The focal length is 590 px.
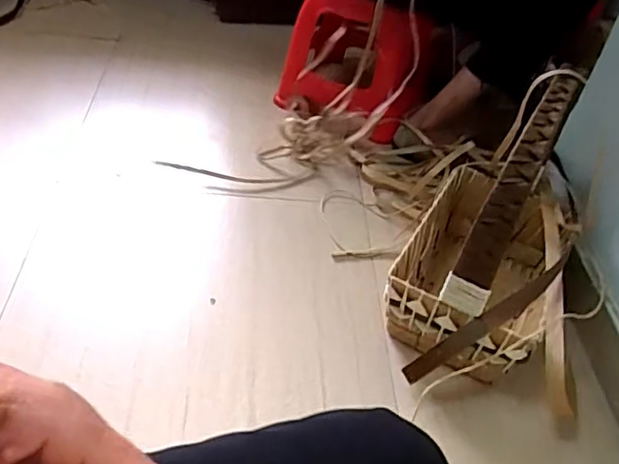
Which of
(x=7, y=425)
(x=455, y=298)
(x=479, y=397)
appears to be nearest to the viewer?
(x=7, y=425)

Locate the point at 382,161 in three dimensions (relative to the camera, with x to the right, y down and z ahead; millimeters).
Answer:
(166, -160, 1329)

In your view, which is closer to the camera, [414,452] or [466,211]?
[414,452]

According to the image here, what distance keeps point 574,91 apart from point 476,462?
1.845 ft

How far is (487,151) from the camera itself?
1223 millimetres

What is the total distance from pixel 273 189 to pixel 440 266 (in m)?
0.37

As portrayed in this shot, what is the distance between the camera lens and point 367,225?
1.16 metres

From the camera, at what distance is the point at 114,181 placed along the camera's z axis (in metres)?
1.25

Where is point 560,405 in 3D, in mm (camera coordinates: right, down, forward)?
(366, 253, 855)

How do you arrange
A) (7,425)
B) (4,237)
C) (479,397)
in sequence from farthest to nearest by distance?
1. (4,237)
2. (479,397)
3. (7,425)

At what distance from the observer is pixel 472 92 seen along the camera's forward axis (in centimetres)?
125.8

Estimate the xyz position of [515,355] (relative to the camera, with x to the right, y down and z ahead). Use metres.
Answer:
(0.293, 0.176, 0.831)

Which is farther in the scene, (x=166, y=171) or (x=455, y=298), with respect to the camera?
(x=166, y=171)

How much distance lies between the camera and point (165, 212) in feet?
4.07

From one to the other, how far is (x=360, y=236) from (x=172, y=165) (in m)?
0.41

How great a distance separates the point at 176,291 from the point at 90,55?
825 mm

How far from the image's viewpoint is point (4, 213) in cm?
151.1

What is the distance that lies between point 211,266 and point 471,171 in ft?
1.81

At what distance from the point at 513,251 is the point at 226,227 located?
1.854ft

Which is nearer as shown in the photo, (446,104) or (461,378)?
(461,378)

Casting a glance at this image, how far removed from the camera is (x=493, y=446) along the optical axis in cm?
89.6

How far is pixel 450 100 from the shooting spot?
1.27 meters

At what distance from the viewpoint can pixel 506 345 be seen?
2.675 ft
